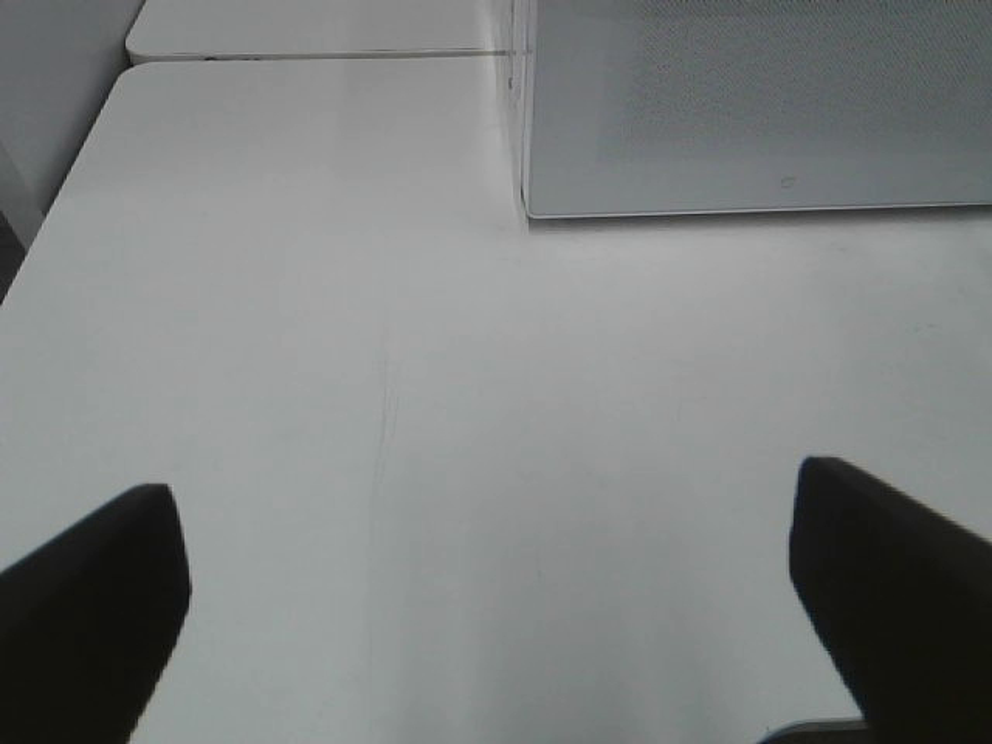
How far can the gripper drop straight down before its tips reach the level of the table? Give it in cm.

25.2 cm

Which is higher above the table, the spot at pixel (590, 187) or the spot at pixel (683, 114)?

The spot at pixel (683, 114)

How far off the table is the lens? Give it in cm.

36.4 cm

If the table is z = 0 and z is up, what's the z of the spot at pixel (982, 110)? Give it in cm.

8.0 cm

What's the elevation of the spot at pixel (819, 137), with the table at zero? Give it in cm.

6.6 cm

